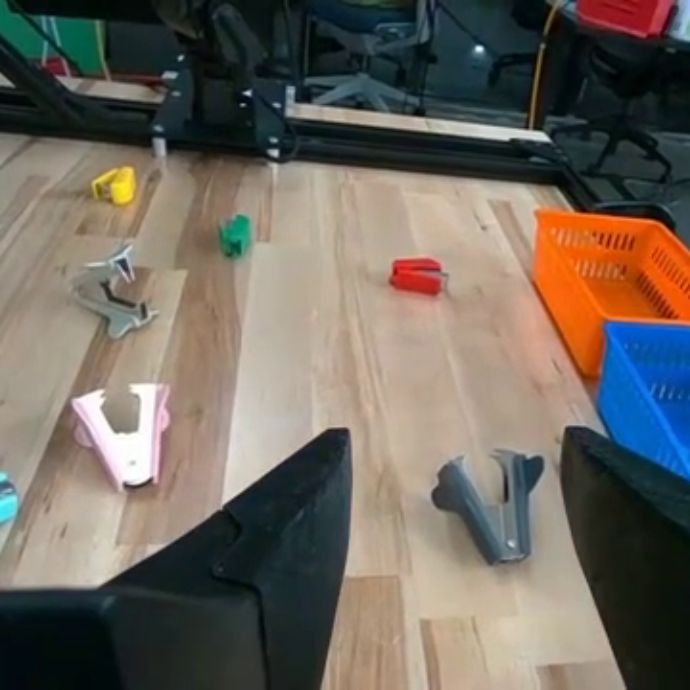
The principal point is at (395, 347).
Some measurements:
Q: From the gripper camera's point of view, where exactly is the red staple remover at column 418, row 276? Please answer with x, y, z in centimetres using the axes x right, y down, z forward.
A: (0.8, -5.2, 46.9)
